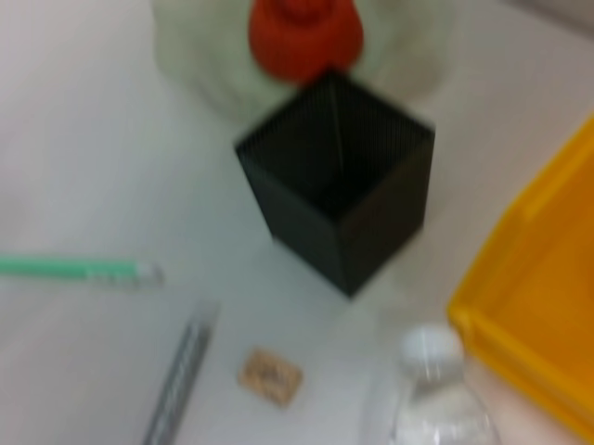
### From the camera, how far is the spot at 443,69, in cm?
41

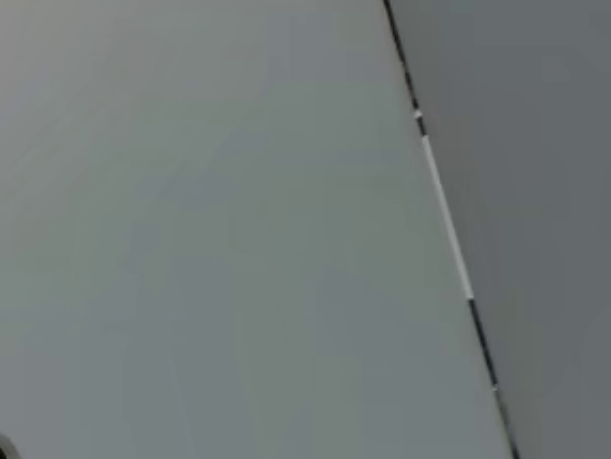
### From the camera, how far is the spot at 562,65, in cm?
77

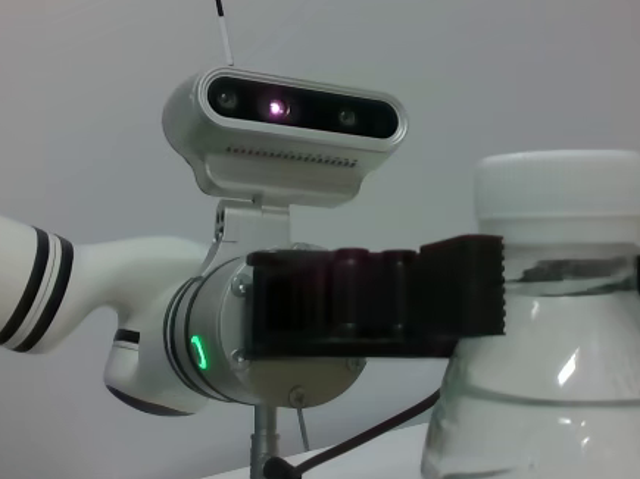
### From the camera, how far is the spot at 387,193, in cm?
77

